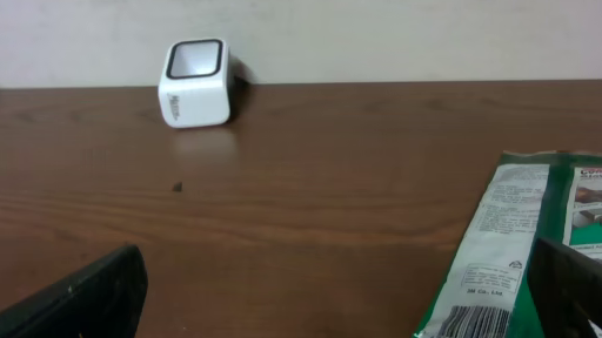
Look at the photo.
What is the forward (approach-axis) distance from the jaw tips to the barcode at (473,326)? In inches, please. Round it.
That'd be 3 inches.
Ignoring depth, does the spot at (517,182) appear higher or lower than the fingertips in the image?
In the image, the spot at (517,182) appears higher than the fingertips.
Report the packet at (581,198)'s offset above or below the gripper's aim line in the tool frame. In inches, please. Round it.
Move the gripper 4 inches down.
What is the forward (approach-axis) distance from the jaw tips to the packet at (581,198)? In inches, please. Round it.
That'd be 7 inches.
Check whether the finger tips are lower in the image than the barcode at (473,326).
No.
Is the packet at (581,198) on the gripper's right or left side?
Hmm, right.
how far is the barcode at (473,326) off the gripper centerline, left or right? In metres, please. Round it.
Approximately 0.08 metres to the right.
